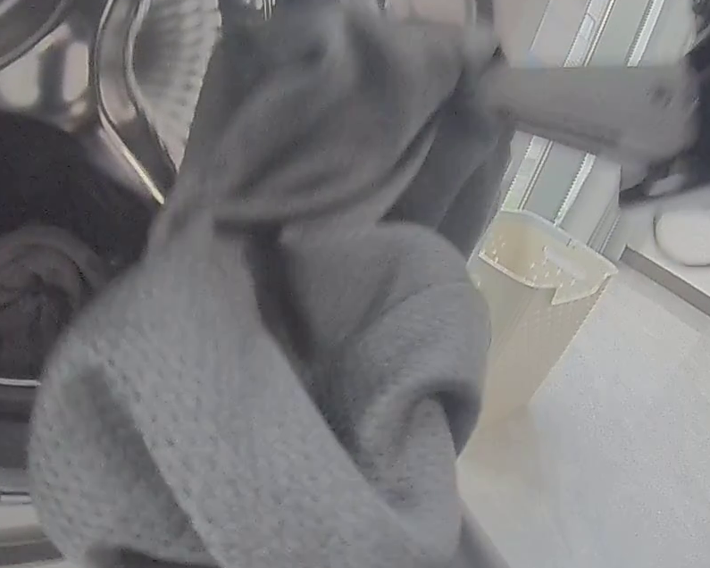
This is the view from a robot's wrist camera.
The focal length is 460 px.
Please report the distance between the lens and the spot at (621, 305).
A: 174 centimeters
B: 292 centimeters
A: 174 centimeters

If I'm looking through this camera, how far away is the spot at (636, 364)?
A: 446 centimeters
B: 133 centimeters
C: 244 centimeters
B: 133 centimeters

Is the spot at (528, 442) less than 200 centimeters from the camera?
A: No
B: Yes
B: Yes

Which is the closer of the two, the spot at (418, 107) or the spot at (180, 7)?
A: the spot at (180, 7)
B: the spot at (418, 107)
B: the spot at (418, 107)

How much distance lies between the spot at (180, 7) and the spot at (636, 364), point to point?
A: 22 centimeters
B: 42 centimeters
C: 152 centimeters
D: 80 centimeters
C: 152 centimeters

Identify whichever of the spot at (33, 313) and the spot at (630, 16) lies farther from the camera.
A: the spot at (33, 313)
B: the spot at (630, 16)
B: the spot at (630, 16)

